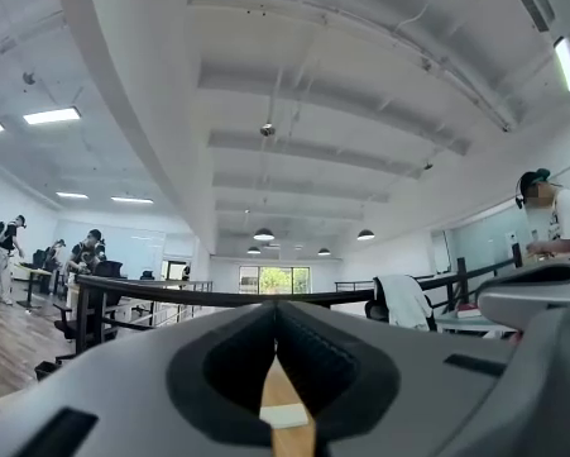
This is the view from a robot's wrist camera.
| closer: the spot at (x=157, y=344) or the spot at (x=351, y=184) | the spot at (x=157, y=344) |
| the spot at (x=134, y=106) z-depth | 0.97 m |
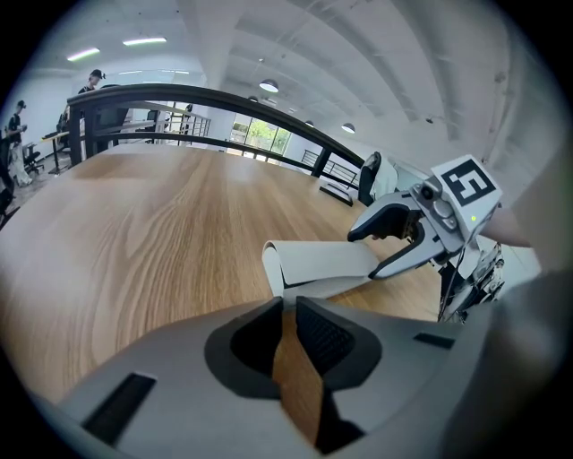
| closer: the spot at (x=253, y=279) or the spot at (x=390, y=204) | the spot at (x=253, y=279) |
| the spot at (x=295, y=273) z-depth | 0.12 m |
